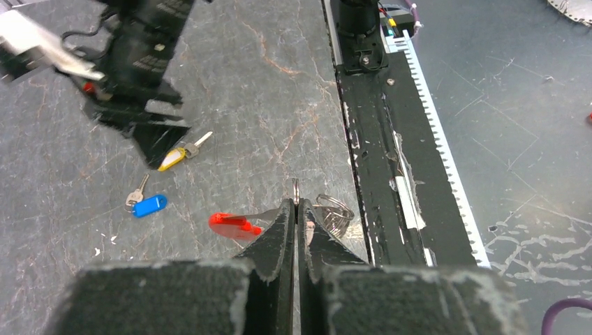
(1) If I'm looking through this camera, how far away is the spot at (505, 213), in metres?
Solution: approx. 0.355 metres
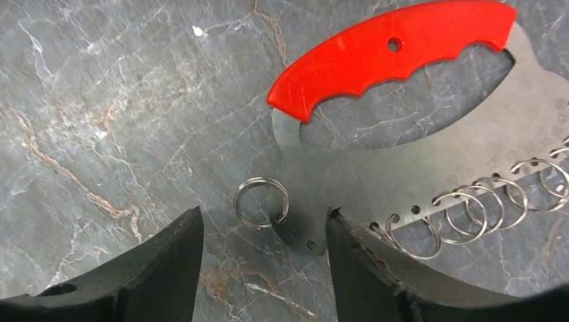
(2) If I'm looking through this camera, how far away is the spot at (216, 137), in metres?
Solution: approx. 0.162 metres
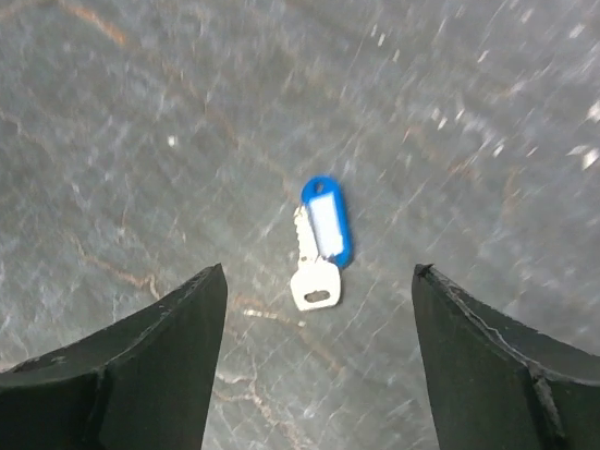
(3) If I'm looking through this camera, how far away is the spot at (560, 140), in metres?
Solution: approx. 0.224 metres
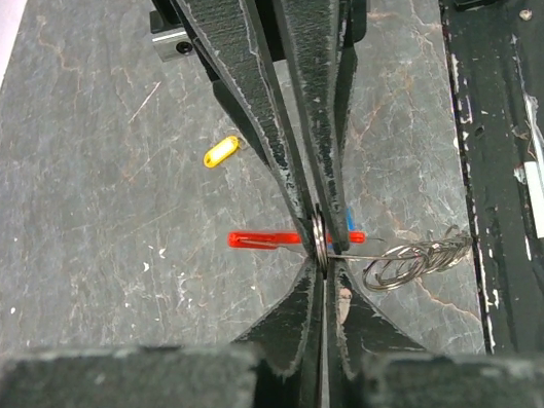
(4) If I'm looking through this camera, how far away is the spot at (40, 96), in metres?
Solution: approx. 0.734 metres
